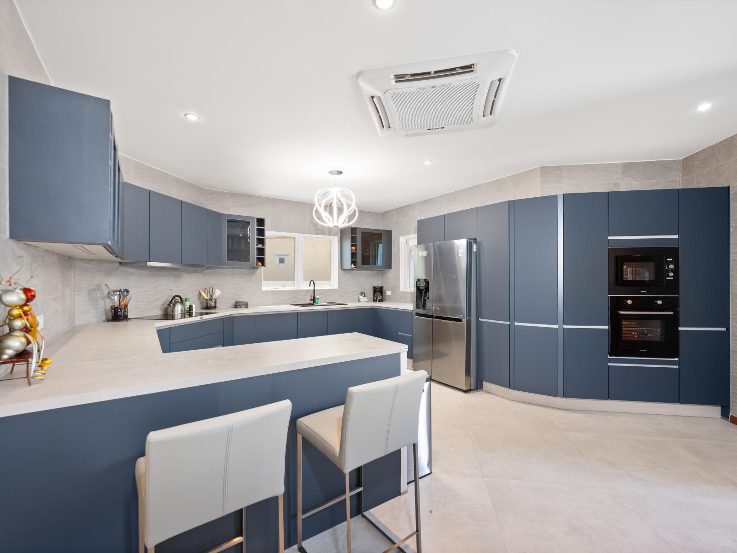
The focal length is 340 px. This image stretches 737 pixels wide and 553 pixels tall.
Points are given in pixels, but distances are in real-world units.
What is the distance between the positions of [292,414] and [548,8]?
2.23 metres

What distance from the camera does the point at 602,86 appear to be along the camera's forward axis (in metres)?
2.18

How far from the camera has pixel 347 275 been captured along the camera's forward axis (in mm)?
5867

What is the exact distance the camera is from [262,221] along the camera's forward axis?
16.3 ft

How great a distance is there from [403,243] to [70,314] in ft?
14.5

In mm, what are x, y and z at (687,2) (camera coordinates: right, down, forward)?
(1449, -1242, 1525)

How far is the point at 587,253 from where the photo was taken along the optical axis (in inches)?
130

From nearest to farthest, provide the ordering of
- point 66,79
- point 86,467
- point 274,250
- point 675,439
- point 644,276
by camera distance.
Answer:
point 86,467 → point 66,79 → point 675,439 → point 644,276 → point 274,250

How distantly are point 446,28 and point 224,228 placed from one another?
3598 mm

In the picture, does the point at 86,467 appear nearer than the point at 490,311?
Yes

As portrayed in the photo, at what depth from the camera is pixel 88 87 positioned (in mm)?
2160

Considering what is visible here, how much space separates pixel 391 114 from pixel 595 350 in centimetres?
292

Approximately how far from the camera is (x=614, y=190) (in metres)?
3.63

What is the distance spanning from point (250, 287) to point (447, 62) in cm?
397

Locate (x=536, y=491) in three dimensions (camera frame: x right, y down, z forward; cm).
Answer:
(102, 131, 205)

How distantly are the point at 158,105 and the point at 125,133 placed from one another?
2.43 feet

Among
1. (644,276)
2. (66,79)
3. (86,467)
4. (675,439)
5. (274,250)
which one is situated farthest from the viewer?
(274,250)

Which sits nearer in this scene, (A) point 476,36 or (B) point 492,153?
(A) point 476,36

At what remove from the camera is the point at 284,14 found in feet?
5.20

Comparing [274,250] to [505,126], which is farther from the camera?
[274,250]

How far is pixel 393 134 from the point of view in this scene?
8.83 feet

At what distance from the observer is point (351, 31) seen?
1.68 metres

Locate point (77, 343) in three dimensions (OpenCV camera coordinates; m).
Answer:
(-1.80, 0.41, 2.07)
